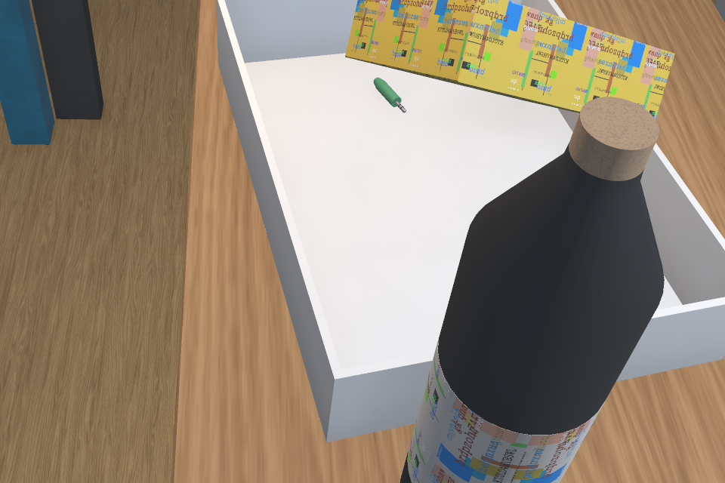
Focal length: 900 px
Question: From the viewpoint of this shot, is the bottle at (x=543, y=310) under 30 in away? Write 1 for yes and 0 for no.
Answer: 1

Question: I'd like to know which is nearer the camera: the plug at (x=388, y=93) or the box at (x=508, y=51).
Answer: box

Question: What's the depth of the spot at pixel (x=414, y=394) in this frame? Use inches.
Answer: 22.4

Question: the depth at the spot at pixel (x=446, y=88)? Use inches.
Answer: 32.8

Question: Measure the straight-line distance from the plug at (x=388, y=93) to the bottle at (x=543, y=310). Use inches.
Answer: 18.6

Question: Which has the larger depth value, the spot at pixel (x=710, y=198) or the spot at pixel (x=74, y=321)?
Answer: spot at pixel (x=74, y=321)

